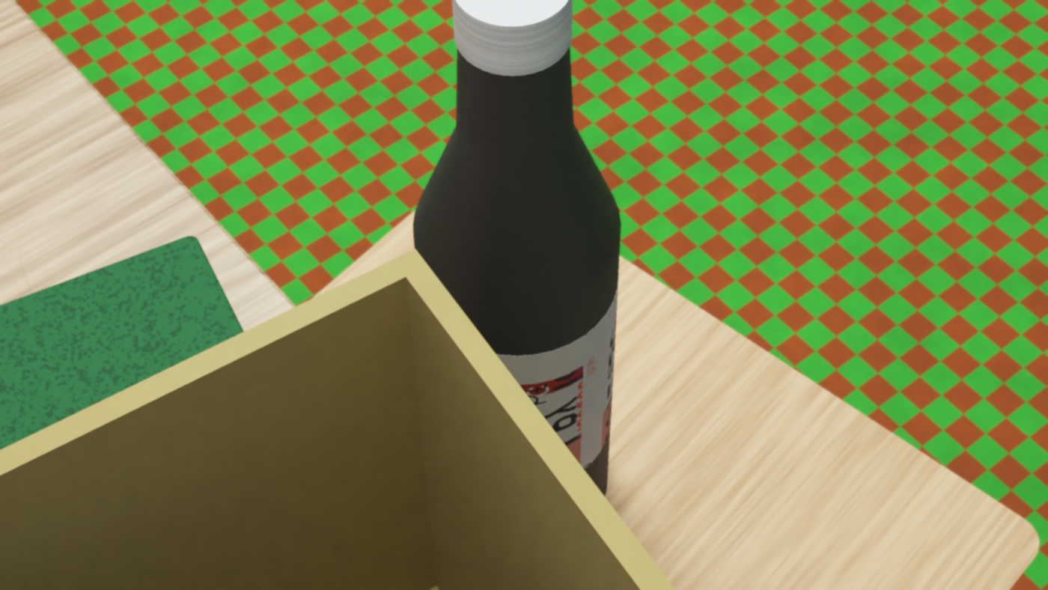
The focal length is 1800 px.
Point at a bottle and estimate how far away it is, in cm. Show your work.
Pixel: (528, 219)
Endpoints: (413, 240), (619, 249)
Size in the image = sqrt((619 - 413)^2 + (249 - 240)^2) = 206 px
Real size ≈ 5.8 cm
Depth = focal length * real size / size in the image = 1800 * 5.8 / 206 = 50.7 cm
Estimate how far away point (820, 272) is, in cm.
159.4
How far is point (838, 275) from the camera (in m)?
1.59
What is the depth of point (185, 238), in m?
0.64
